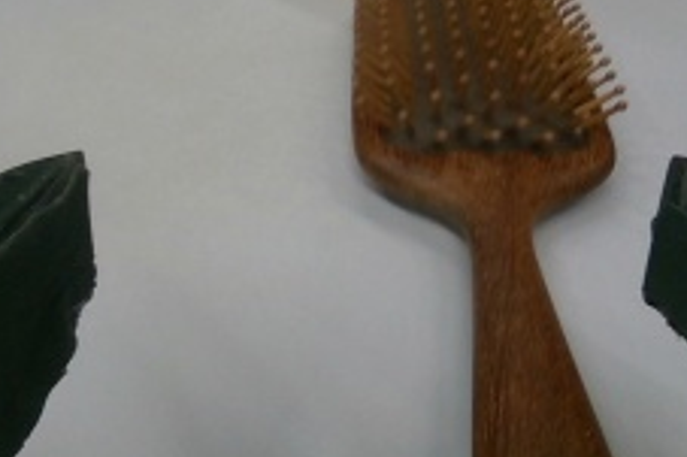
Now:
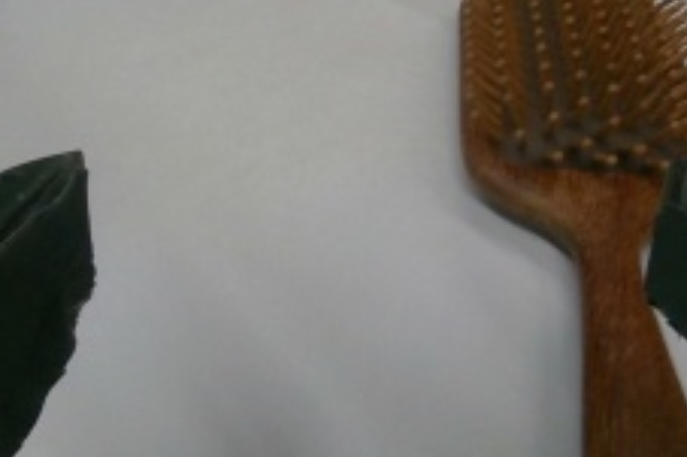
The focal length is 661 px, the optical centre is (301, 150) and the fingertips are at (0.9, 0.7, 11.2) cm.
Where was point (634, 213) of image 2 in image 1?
[523, 188]
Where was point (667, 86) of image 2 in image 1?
[549, 62]
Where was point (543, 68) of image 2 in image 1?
[424, 50]
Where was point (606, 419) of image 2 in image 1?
[494, 393]
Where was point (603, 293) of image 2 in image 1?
[492, 269]
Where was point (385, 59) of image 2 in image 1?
[283, 63]
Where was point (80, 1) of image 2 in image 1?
out of view
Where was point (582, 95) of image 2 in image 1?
[463, 73]
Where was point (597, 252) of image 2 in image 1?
[486, 229]
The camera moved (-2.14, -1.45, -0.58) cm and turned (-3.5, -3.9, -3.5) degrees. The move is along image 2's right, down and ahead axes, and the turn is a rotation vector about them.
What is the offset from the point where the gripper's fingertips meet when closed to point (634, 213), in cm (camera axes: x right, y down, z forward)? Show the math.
Match in image 1: (523, 188)
Lens distortion: small
Without the rotation = (523, 188) rotated by (3.5, 3.9, 3.5) degrees = (572, 163)
Shift in x = 572 - 634 = -62 px
Pixels from centre = 572 - 301 = 271 px
Depth = (focal length * move right - pixels from centre * move ahead) / shift = (661 * (-2.14) - 271 * (-0.58)) / (-62) = (-1414.54 - (-157.18)) / (-62) = -1257.36 / (-62) = 20.3 cm
Right of the camera = (x - centre x) * depth / focal length = (634 - 301) * 20.3 / 661 = 10.2 cm
Down from the camera = (y - centre y) * depth / focal length = (213 - 150) * 20.3 / 661 = 1.9 cm
Offset = (right, down, depth) - fingertips = (10.2, 1.9, 20.3) - (0.9, 0.7, 11.2) = (9.3, 1.2, 9.1) cm
Between the fingers? no
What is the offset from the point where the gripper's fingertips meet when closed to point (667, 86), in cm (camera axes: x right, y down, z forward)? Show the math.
Match in image 1: (549, 62)
Lens distortion: small
Without the rotation = (549, 62) rotated by (3.5, 3.9, 3.5) degrees = (611, 35)
Shift in x = 611 - 667 = -56 px
Pixels from centre = 611 - 301 = 310 px
Depth = (focal length * move right - pixels from centre * move ahead) / shift = (661 * (-2.14) - 310 * (-0.58)) / (-56) = (-1414.54 - (-179.8)) / (-56) = -1234.74 / (-56) = 22.0 cm
Right of the camera = (x - centre x) * depth / focal length = (667 - 301) * 22.0 / 661 = 12.2 cm
Down from the camera = (y - centre y) * depth / focal length = (86 - 150) * 22.0 / 661 = -2.1 cm
Offset = (right, down, depth) - fingertips = (12.2, -2.1, 22.0) - (0.9, 0.7, 11.2) = (11.3, -2.8, 10.8) cm
Between the fingers? no
